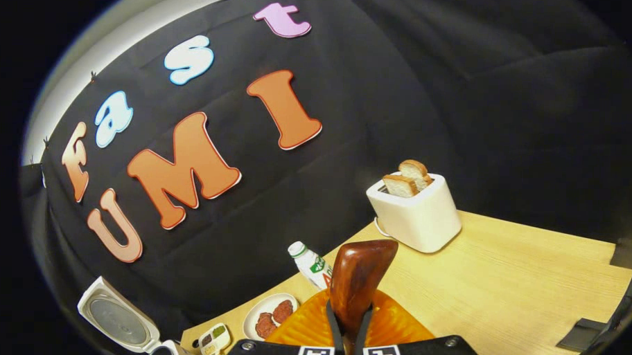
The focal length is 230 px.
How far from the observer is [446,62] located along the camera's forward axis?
0.56m

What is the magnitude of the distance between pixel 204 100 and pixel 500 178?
3.647 ft

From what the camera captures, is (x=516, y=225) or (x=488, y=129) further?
(x=488, y=129)

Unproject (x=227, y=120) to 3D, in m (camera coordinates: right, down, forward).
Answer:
(-0.298, -0.216, 0.661)

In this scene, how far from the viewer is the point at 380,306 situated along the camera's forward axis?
0.10m

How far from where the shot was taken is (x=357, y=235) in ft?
2.26

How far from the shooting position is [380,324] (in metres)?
0.08

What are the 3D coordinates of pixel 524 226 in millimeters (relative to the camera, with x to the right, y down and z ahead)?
(414, 108, 274)

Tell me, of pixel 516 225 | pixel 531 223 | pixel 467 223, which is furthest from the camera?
pixel 531 223

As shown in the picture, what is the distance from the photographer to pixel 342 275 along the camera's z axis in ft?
0.29

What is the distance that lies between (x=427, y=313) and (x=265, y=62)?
0.92m

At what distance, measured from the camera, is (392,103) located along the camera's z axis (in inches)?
29.06

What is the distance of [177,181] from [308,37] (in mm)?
762

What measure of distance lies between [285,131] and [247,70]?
302 mm

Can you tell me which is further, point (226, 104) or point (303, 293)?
point (226, 104)

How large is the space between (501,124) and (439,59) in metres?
0.34

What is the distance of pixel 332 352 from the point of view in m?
0.06

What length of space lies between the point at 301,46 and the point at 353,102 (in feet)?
1.09

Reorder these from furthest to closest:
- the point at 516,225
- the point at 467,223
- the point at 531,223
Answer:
1. the point at 531,223
2. the point at 467,223
3. the point at 516,225

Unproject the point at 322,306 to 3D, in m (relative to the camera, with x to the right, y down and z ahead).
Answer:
(0.001, 0.081, 0.102)

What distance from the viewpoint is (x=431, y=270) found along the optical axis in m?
0.36

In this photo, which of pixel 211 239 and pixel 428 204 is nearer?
pixel 428 204

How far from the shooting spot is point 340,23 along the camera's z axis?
676mm
